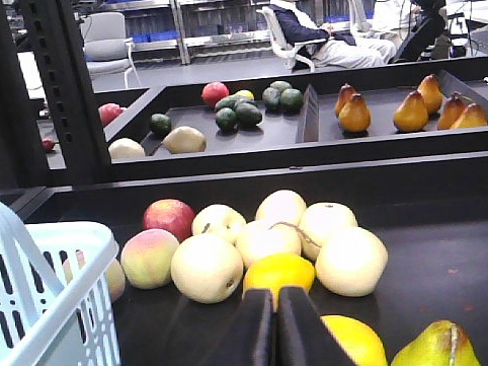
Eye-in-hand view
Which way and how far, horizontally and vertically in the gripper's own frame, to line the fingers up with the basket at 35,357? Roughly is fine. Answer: It's 6in left and 6in down.
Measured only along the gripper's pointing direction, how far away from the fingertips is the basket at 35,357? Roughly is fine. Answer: The basket at 35,357 is 7in ahead.
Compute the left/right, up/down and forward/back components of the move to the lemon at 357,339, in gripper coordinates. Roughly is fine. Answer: The gripper should go 3in right, 8in down and 10in forward.
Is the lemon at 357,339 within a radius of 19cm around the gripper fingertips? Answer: no
